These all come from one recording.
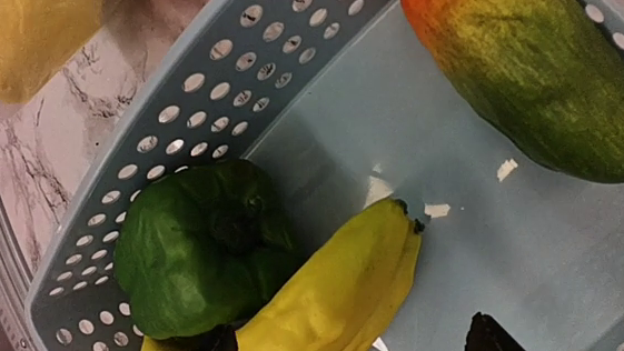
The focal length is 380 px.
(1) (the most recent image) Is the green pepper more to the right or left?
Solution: left
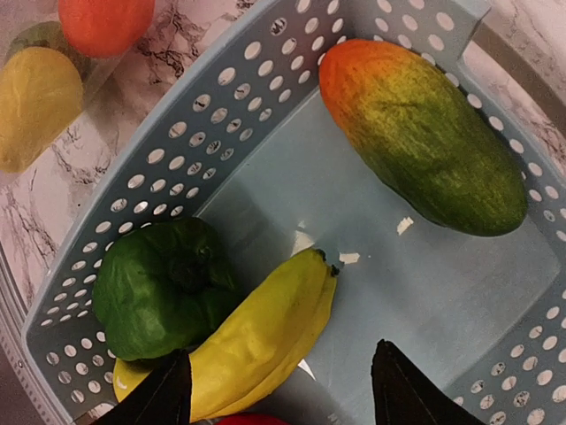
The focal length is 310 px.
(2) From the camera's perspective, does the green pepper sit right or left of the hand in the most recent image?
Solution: left
